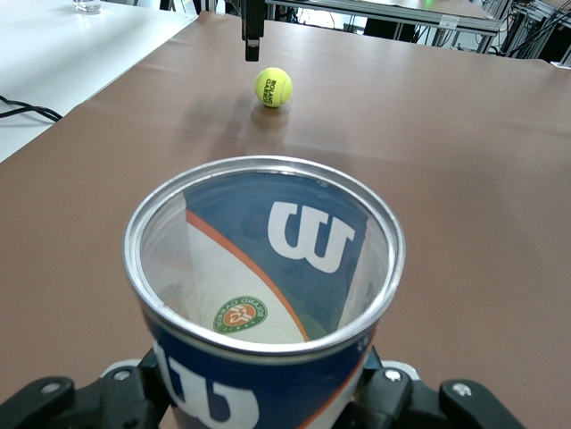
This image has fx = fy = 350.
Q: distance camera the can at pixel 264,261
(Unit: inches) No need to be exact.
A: 6 inches
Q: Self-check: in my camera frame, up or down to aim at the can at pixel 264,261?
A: up
